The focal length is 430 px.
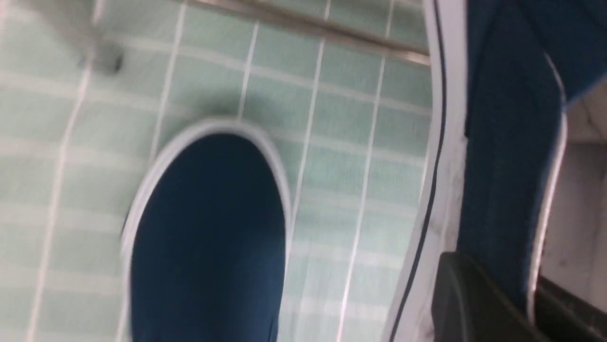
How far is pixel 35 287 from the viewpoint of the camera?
25.5 centimetres

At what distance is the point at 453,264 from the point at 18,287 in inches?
10.08

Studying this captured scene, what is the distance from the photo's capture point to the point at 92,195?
0.26m

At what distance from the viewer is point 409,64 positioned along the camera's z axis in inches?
12.81

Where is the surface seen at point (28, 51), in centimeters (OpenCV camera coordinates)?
(-16.3, -7.3, 25.2)

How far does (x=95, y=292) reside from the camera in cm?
26.4

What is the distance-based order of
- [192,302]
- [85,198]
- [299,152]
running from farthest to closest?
[299,152]
[85,198]
[192,302]

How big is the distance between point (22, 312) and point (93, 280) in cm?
4.2

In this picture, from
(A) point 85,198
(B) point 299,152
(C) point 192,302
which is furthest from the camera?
(B) point 299,152

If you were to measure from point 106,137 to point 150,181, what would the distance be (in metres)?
0.04

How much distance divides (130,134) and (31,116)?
0.179 feet

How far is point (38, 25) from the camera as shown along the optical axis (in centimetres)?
25.3

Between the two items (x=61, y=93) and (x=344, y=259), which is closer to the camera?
(x=61, y=93)

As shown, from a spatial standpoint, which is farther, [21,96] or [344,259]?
[344,259]

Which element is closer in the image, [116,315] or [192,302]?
[192,302]

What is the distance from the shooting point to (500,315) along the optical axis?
86 millimetres

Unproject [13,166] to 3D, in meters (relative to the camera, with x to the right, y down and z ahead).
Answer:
(-0.170, -0.006, 0.250)

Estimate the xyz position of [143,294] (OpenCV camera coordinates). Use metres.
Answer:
(-0.088, 0.064, 0.233)

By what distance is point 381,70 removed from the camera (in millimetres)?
318

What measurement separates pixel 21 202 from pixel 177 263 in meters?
0.10

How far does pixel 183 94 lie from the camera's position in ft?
0.91

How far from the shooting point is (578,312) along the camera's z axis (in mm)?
85

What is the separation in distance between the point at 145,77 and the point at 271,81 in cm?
8.0
